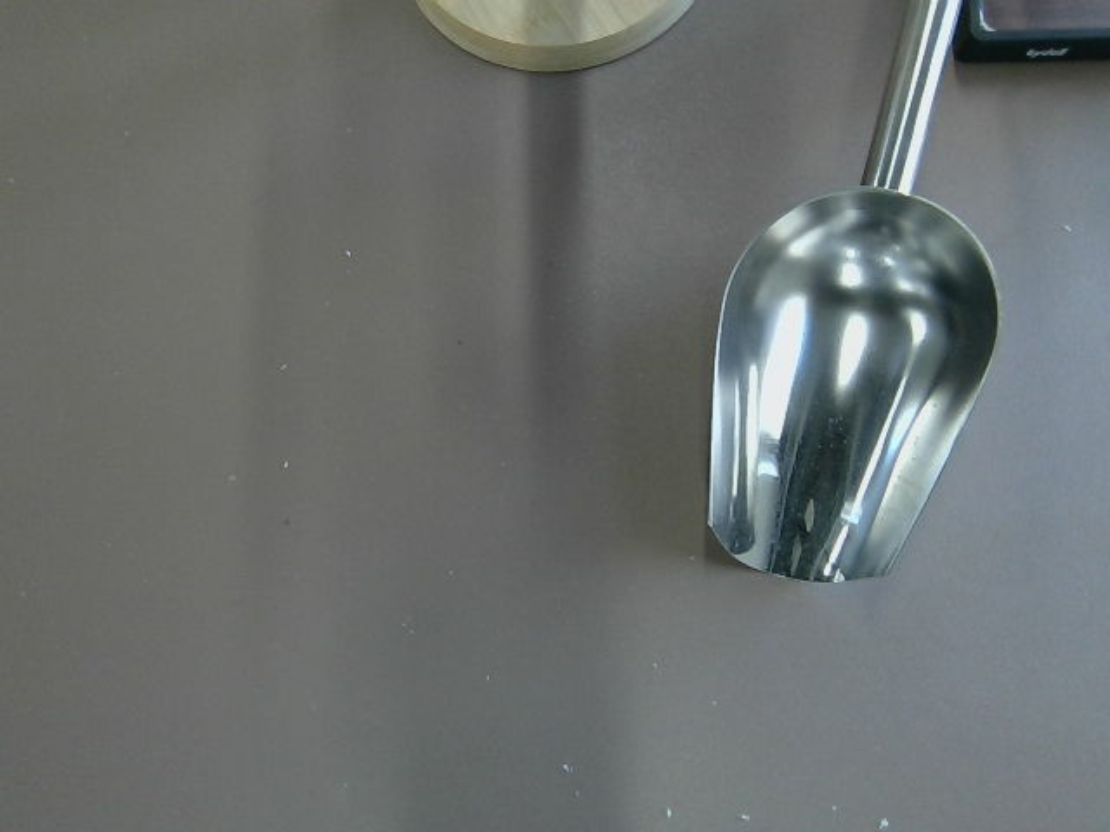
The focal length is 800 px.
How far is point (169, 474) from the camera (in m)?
0.346
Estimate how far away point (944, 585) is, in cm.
31.1
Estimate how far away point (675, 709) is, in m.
0.315
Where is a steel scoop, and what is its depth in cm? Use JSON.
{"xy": [857, 330], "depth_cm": 30.7}
